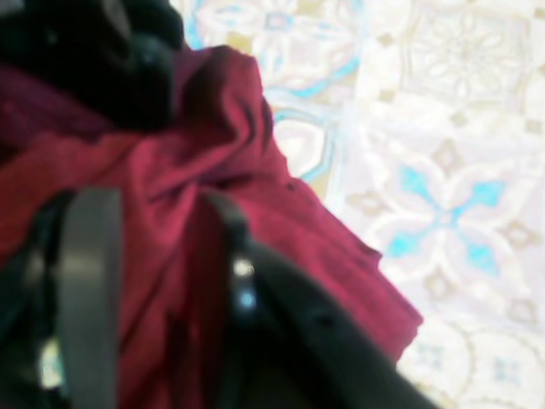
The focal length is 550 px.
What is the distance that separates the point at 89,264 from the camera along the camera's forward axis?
0.087 metres

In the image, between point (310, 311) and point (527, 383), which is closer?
point (310, 311)

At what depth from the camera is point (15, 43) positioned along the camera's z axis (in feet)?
0.620

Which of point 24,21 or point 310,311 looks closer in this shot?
point 310,311

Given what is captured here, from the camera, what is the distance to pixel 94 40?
0.611ft

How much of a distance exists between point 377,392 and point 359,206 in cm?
18.7

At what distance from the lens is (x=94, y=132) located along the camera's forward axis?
0.209m

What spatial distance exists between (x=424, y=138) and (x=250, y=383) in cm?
20.2

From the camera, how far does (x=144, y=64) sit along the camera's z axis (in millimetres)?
201

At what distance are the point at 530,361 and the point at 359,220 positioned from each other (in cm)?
8.4

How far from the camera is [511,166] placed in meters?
0.276

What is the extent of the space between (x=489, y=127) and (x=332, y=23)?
88 mm

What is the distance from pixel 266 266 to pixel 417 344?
156 mm

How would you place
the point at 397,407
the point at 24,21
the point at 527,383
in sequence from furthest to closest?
the point at 527,383
the point at 24,21
the point at 397,407

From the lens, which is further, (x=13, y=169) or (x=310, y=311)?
(x=13, y=169)

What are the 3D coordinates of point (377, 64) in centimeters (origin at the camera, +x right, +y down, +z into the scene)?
(4.7, -6.5, 28.8)

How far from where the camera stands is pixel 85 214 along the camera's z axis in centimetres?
9.5

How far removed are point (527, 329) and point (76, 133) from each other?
0.194m

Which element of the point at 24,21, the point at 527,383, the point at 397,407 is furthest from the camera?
the point at 527,383

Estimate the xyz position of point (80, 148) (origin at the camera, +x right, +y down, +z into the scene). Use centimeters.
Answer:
(-7.3, -2.2, 20.5)

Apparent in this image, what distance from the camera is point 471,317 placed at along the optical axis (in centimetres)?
24.1

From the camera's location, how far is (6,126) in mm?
199

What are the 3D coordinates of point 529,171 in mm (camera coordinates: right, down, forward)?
(109, -13, 276)
